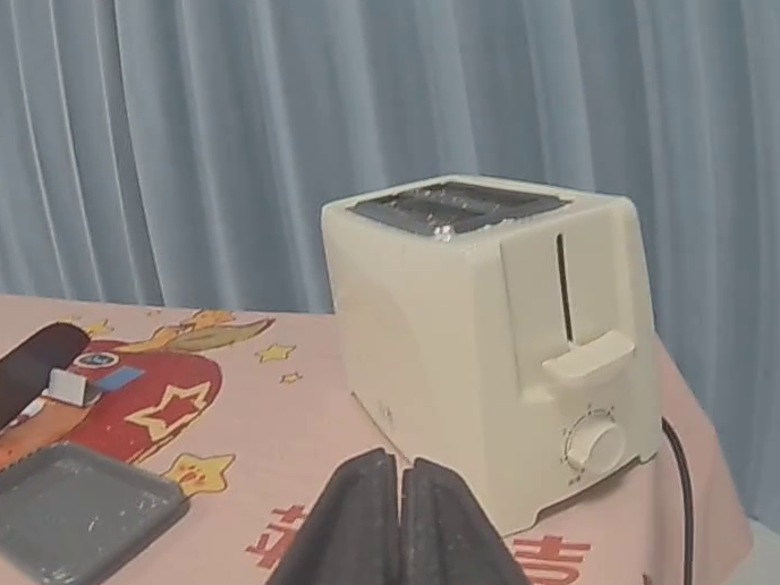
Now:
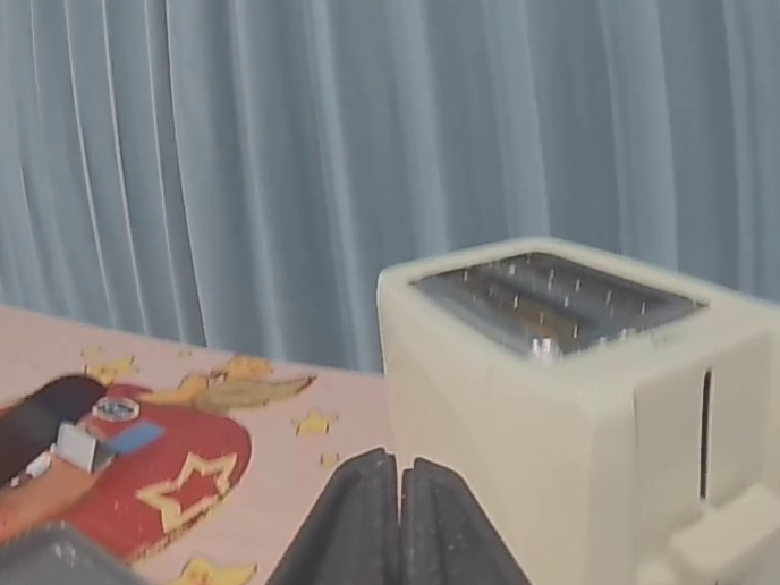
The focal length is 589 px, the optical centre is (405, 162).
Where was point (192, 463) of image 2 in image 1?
[171, 391]
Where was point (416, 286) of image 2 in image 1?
[351, 210]
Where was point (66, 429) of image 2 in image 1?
[56, 373]
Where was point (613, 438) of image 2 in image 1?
[489, 279]
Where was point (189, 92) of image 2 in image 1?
[139, 80]
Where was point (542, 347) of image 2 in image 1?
[442, 230]
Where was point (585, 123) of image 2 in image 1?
[509, 91]
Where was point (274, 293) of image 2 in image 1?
[230, 266]
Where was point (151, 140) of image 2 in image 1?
[103, 128]
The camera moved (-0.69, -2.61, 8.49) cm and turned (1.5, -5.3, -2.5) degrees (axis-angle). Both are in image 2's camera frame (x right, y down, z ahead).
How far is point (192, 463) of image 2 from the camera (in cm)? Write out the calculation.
In image 1: (171, 391)
Lens distortion: too large to triangulate
Depth by eye ≈ 41.7 cm
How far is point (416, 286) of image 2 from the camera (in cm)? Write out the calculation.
In image 1: (351, 210)
Lens distortion: small
Without the rotation = (351, 210) rotated by (-1.5, 5.3, 2.5) degrees = (403, 224)
Shift in y = 224 - 286 = -62 px
Pixels from centre = 224 - 162 = 62 px
Depth = (focal length · move down - pixels from centre · move ahead) / shift = (589 · (-2.61) - 62 · 8.49) / (-62) = (-1537.29 - 526.38) / (-62) = -2063.67 / (-62) = 33.3 cm
